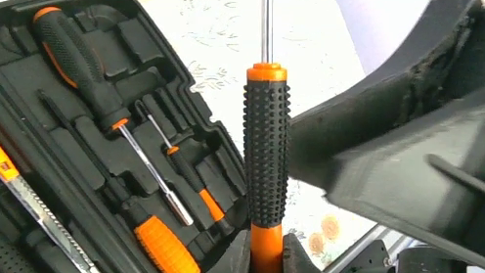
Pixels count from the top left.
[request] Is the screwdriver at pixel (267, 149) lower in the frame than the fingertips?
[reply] no
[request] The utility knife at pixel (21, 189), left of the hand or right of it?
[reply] left
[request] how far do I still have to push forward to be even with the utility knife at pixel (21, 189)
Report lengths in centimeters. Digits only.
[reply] 7.9
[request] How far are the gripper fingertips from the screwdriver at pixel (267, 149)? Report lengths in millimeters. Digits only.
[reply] 56
